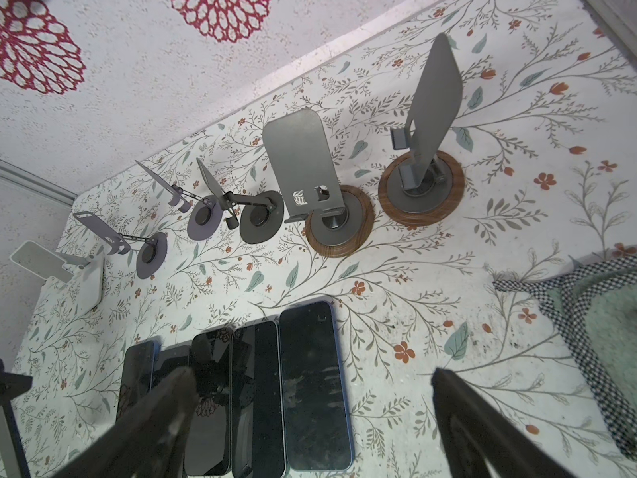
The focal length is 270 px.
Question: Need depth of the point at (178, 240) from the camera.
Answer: Approximately 484 mm.

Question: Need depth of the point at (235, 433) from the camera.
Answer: Approximately 307 mm.

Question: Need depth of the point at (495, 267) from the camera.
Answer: Approximately 259 mm.

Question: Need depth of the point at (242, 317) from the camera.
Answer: Approximately 365 mm.

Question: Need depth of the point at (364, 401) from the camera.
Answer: Approximately 268 mm.

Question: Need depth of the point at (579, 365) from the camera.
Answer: Approximately 211 mm.

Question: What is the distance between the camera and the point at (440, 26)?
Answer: It's about 389 mm away.

